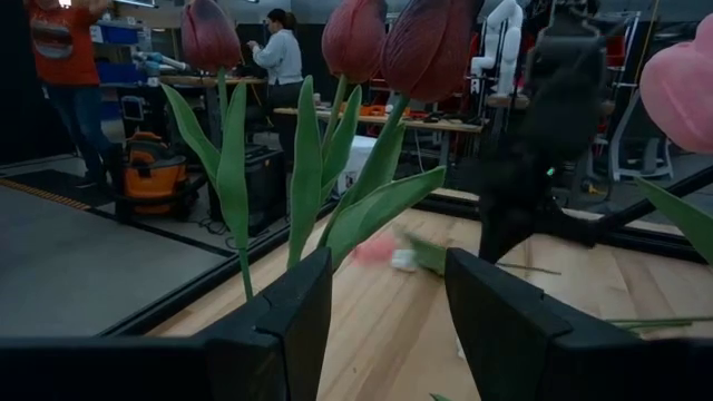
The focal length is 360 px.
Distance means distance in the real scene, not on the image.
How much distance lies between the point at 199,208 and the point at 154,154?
0.525 meters

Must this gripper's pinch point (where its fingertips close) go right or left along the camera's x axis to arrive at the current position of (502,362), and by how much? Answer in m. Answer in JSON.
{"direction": "right", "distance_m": 0.019}

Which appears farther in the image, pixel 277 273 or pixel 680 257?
pixel 680 257

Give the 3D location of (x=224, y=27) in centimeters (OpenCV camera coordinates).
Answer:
(-8.3, -10.9, 22.2)

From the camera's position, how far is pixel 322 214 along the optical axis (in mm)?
735

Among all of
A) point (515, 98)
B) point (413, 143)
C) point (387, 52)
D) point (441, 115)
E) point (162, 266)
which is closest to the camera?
point (387, 52)

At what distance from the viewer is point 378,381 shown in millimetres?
354

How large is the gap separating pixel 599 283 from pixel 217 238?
2.256 m

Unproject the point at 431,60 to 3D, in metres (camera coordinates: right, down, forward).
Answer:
(0.026, -0.051, 0.128)

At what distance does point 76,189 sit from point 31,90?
1.316 m

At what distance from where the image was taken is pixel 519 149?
1.150 feet

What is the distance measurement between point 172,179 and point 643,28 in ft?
14.035

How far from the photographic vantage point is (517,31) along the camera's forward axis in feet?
7.547

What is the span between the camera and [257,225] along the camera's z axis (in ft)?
8.281

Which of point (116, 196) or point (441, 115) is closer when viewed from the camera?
point (116, 196)

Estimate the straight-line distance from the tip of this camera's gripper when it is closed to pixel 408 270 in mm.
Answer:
458

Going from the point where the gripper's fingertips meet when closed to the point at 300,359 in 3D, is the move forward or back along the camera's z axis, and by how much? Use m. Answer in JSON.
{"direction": "back", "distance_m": 0.040}

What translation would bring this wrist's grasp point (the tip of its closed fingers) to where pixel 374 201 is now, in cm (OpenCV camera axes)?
(-0.4, -2.0, 2.7)

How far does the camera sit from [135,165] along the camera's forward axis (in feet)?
8.253

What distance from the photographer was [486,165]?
0.380m

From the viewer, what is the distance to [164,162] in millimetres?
2628

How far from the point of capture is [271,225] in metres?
2.658

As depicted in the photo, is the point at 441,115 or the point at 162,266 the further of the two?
the point at 441,115

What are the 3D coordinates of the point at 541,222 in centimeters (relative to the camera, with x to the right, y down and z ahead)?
(18.4, 1.9, 36.1)

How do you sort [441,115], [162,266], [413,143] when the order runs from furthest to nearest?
[413,143] → [441,115] → [162,266]

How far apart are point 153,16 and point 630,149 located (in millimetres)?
5609

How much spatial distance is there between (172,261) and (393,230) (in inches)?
72.38
